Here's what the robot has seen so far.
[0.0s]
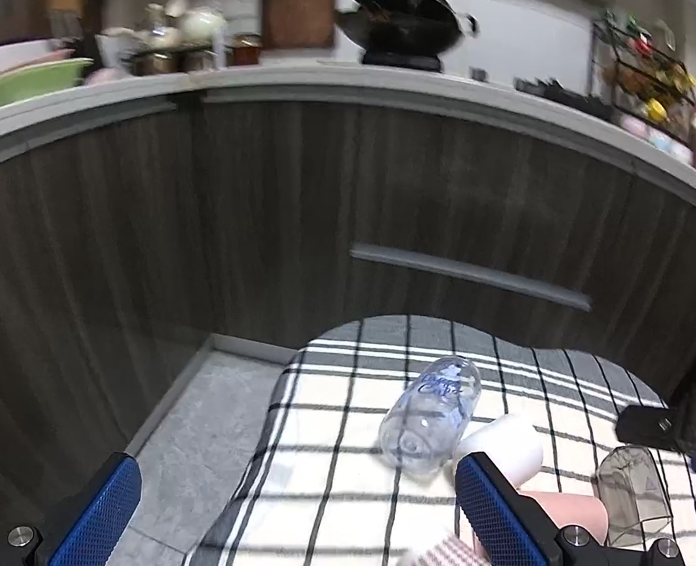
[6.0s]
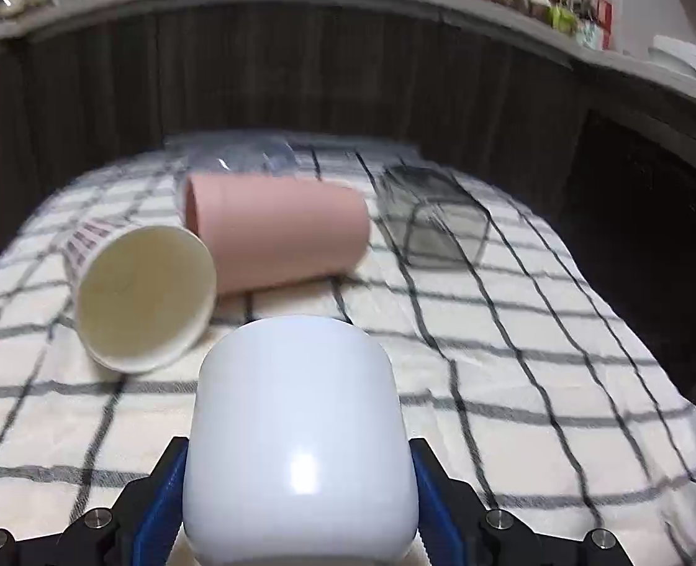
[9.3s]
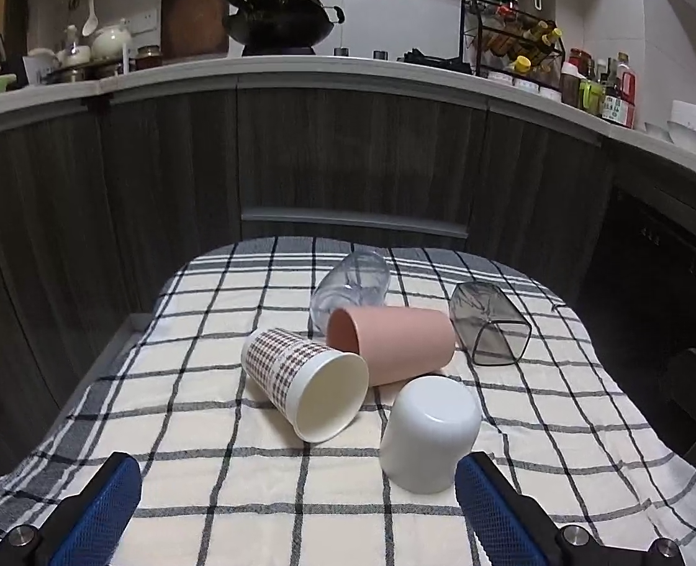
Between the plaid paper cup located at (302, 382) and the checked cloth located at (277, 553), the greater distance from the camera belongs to the plaid paper cup.
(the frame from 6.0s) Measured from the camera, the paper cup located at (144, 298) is 15.7 centimeters away.
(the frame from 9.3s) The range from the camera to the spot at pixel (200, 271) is 50.9 centimeters.
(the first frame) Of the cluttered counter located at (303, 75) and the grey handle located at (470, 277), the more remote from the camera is the grey handle.
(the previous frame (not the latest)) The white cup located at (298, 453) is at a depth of 7.7 centimeters.
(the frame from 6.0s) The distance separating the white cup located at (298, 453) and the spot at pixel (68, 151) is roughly 99.9 centimeters.
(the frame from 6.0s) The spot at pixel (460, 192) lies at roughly 28.7 centimeters from the camera.
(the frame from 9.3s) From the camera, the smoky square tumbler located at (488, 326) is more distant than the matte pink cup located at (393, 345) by 6.1 centimeters.
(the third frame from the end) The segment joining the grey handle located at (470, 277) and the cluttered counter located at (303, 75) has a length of 54.2 centimeters.
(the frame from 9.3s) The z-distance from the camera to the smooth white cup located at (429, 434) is 22.1 centimeters.
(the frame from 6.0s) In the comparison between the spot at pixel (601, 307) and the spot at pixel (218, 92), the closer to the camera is the spot at pixel (601, 307).
